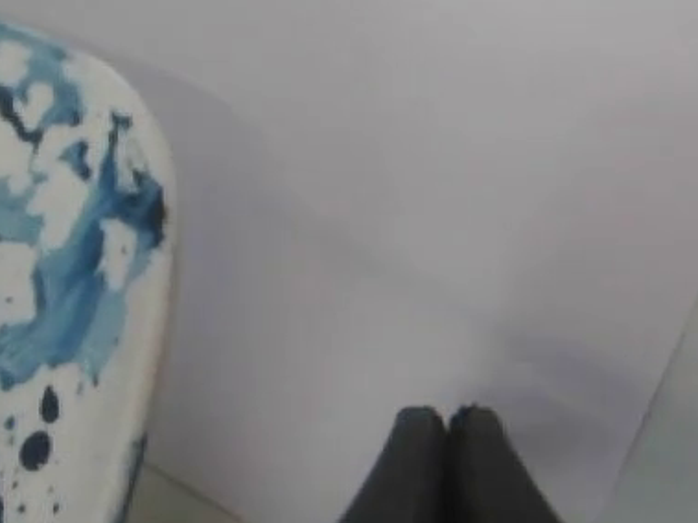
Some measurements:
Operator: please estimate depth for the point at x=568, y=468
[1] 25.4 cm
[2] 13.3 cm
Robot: [2] 13.3 cm
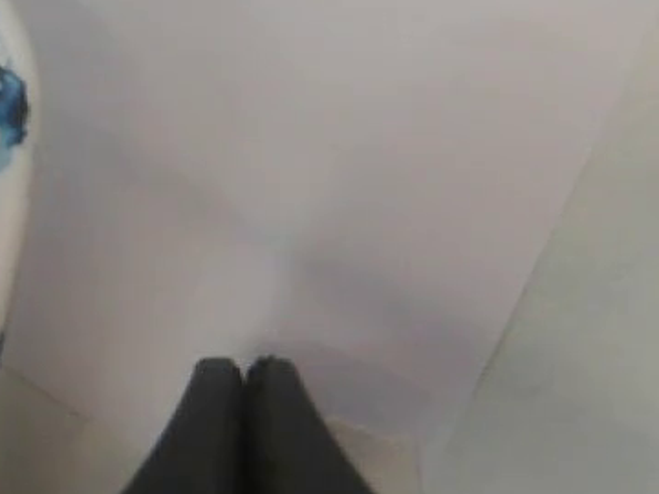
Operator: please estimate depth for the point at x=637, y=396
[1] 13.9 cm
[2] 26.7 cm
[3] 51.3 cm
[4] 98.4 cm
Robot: [1] 13.9 cm
